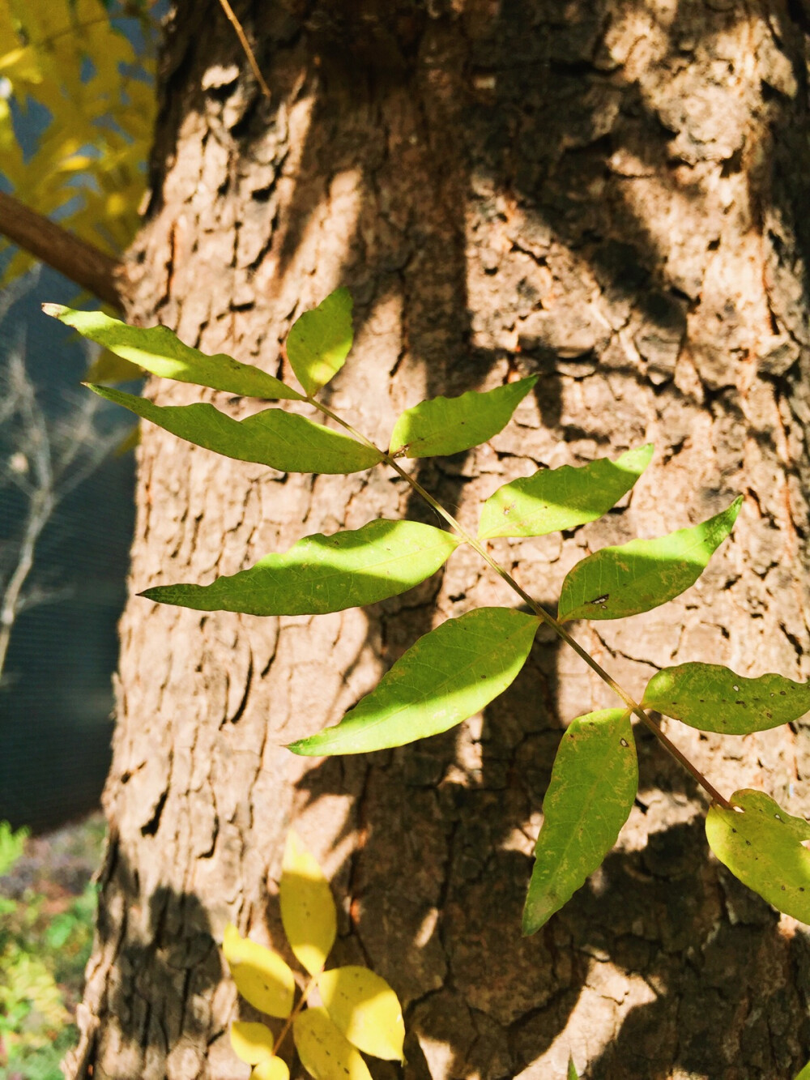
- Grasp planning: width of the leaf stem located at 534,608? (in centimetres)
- roughly 0.2 cm
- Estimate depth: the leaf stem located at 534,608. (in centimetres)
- 21.5 cm or so.
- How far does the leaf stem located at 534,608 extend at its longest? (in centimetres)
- I'd guess 12.8 cm.
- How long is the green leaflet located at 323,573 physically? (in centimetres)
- I'd say 6.5 cm.
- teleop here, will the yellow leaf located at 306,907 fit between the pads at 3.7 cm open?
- Yes
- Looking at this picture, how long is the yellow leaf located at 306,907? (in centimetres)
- It's 4.2 cm long.
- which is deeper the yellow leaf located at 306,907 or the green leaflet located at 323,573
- The more distant is the yellow leaf.
